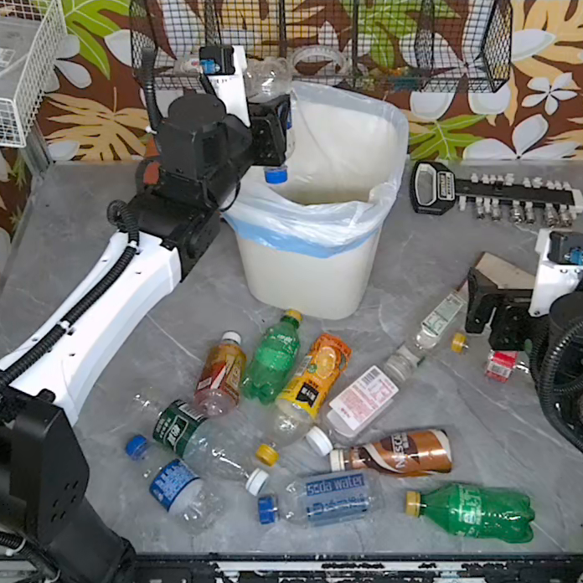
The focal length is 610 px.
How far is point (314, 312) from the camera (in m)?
0.998
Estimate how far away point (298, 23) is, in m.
0.978
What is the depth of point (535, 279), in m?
0.628
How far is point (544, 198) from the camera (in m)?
1.164
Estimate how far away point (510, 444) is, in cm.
88.1
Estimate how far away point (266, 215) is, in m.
0.770
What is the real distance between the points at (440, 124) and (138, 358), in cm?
69.9
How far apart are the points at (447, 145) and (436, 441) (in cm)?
62.1
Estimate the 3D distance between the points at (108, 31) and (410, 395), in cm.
76.6
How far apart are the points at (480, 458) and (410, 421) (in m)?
0.107
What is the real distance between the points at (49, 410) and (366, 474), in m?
0.497
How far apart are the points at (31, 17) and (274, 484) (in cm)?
78.6
